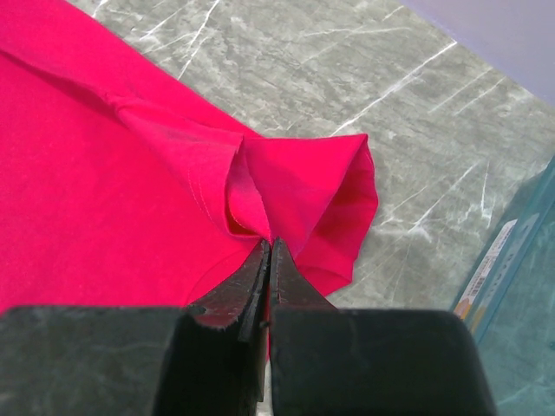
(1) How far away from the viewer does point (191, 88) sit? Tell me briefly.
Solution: Point (191, 88) lies at roughly 331mm from the camera.
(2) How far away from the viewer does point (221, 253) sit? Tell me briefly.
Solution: Point (221, 253) lies at roughly 301mm from the camera.
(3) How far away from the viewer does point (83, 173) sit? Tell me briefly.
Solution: Point (83, 173) lies at roughly 308mm from the camera.
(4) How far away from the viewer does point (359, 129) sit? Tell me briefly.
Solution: Point (359, 129) lies at roughly 335mm from the camera.
